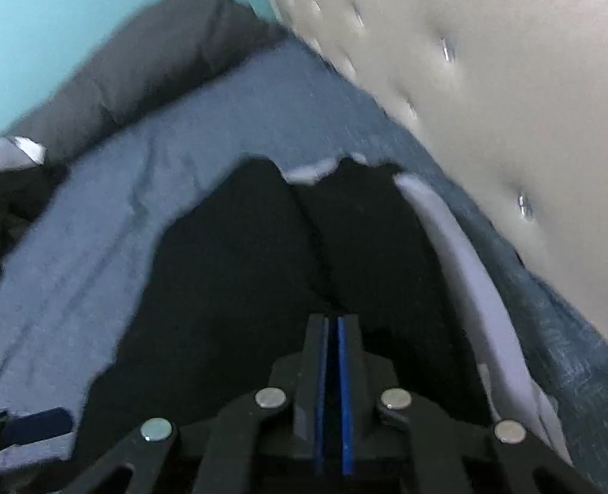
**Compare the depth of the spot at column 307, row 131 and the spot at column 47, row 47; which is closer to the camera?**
The spot at column 307, row 131.

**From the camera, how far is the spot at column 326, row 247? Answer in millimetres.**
Around 175mm.

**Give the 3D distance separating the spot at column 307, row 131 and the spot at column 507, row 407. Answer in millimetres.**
Around 454mm.

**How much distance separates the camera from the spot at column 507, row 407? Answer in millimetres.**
Around 127mm.

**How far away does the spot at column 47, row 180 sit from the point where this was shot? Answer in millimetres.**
Around 802mm.

